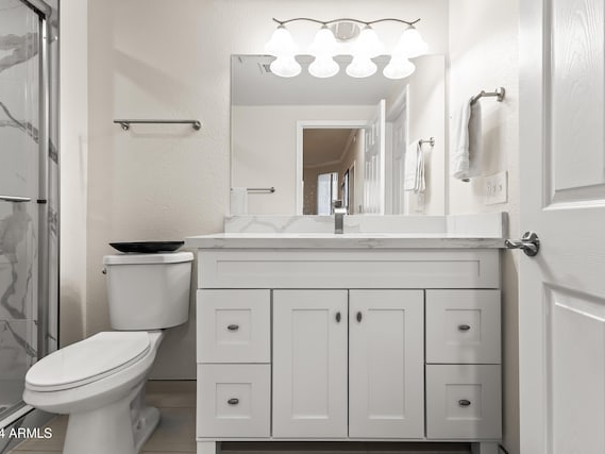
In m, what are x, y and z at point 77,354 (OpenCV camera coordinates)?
(-0.84, 0.47, 1.45)

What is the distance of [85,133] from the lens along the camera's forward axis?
208 cm

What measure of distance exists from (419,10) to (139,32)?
1.51 m

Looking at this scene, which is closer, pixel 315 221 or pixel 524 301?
pixel 524 301

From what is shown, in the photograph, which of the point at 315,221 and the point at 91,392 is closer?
the point at 91,392

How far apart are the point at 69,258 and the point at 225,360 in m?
1.12

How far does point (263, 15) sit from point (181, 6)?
17.4 inches

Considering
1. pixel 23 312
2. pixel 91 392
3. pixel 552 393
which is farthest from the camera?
pixel 23 312

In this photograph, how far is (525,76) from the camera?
93cm

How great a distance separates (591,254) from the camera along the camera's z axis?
2.33 feet

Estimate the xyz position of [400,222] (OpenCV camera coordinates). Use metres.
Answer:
(0.53, -0.02, 2.03)

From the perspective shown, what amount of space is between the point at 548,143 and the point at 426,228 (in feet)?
3.89

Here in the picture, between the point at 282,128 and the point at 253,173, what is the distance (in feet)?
0.94

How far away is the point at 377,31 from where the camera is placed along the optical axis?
204 centimetres

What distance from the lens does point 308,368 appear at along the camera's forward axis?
1440 millimetres

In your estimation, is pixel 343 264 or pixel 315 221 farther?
pixel 315 221

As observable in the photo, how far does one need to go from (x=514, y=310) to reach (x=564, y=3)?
1.00 m

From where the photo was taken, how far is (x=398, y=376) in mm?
1422

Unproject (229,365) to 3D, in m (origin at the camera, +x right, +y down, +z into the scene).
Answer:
(-0.27, 0.52, 1.45)

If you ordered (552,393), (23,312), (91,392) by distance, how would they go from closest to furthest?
(552,393) < (91,392) < (23,312)

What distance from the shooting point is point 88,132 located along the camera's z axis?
209cm

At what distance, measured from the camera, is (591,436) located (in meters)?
0.72

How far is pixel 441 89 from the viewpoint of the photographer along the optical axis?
2021mm
